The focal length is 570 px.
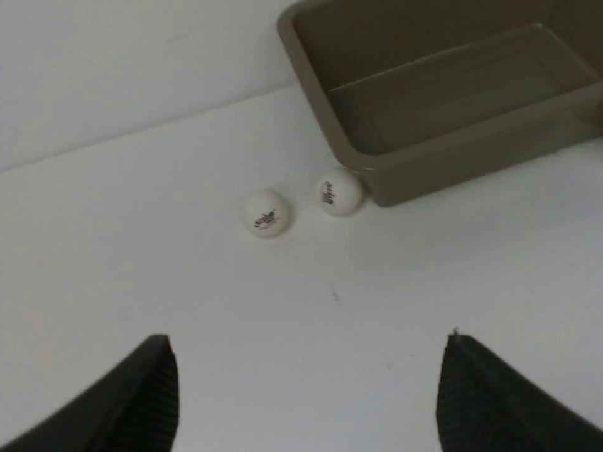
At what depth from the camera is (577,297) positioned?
409 millimetres

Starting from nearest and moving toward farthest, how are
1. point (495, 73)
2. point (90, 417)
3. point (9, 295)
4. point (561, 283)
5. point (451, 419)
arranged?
point (90, 417) → point (451, 419) → point (561, 283) → point (9, 295) → point (495, 73)

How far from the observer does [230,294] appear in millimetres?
440

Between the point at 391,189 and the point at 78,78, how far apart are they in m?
0.321

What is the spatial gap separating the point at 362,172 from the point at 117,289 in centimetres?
22.4

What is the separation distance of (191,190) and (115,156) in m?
0.100

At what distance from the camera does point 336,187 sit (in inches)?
18.30

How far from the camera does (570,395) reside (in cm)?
36.8

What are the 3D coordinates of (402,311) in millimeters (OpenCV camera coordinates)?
(73, 62, 411)

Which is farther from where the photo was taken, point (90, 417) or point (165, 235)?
point (165, 235)

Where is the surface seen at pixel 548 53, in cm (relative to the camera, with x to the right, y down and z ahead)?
(24.4, -17.1, 56.9)

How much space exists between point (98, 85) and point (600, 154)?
1.518 ft

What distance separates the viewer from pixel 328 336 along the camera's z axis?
403mm

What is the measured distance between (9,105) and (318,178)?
12.13 inches

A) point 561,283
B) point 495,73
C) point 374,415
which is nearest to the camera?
point 374,415

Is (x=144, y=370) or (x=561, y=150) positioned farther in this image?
(x=561, y=150)

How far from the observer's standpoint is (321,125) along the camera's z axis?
413mm

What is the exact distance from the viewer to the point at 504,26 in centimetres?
59.3

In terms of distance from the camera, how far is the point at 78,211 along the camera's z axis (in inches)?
20.62

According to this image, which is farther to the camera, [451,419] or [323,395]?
[323,395]

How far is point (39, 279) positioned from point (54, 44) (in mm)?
210

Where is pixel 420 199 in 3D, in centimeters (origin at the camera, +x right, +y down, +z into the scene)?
(9.9, -2.2, 47.3)

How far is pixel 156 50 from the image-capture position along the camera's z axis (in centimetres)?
54.8
